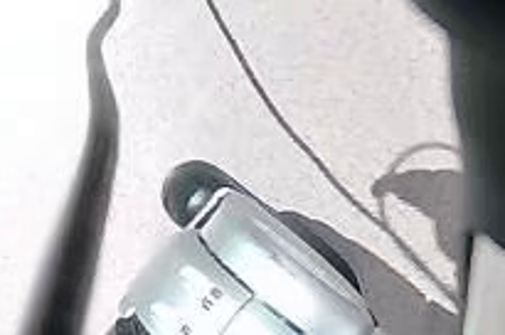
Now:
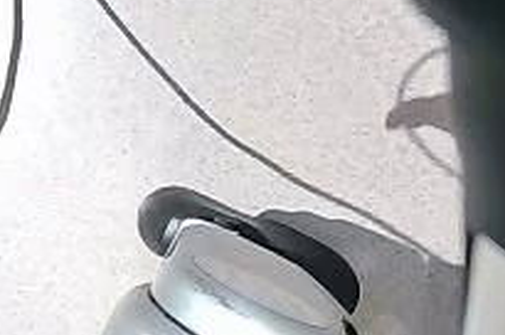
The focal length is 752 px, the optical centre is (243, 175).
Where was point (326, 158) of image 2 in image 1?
[355, 170]
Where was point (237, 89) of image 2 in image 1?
[284, 86]
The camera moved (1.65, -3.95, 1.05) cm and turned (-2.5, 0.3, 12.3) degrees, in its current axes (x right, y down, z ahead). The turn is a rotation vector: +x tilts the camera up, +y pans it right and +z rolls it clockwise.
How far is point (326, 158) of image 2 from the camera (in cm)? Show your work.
Match in image 1: (355, 170)
Lens distortion: small
Without the rotation = (355, 170) rotated by (2.5, -0.3, -12.3) degrees = (344, 114)
Parallax in y = 114 − 158 = -44 px
Pixels from centre = 114 − 175 = -61 px
Depth = (focal length × move down − pixels from centre × move ahead) / parallax = (752 × (-3.95) − (-61) × 1.05) / (-44) = (-2970.4 − (-64.05)) / (-44) = -2906.35 / (-44) = 66.1 cm
